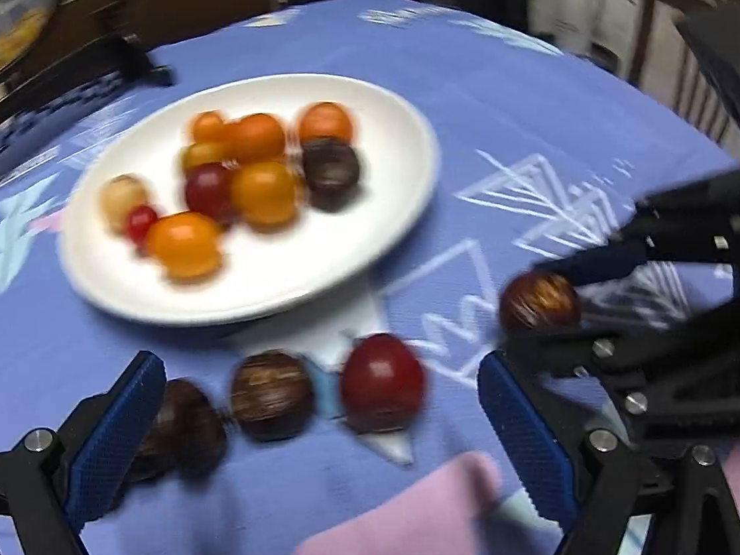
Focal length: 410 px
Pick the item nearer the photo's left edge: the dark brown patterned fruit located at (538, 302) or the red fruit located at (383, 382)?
the red fruit
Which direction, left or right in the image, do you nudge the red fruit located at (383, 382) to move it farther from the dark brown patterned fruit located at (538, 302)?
left
